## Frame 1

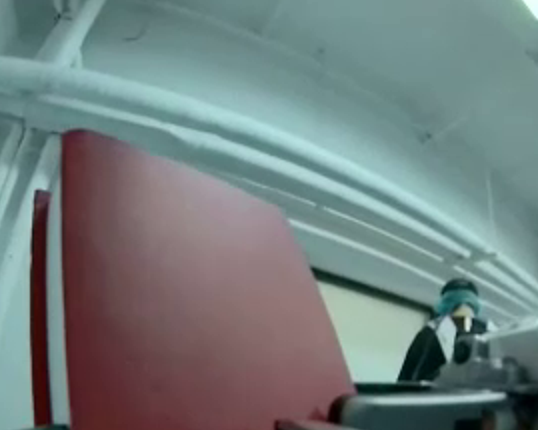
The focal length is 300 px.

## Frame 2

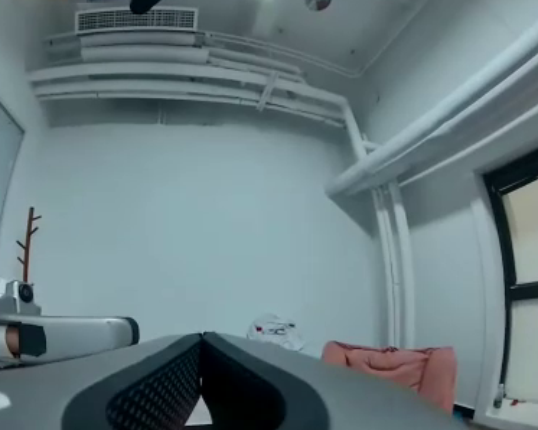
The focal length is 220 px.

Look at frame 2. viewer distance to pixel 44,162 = 1189 millimetres
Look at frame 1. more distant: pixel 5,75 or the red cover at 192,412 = pixel 5,75
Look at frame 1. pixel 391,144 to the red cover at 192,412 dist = 2587 millimetres
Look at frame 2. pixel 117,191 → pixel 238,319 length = 1373 millimetres
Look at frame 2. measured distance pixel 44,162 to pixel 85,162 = 414 millimetres
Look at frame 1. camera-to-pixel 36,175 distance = 1090 millimetres
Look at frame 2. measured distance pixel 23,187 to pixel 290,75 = 2393 millimetres
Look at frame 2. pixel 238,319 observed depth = 1501 millimetres
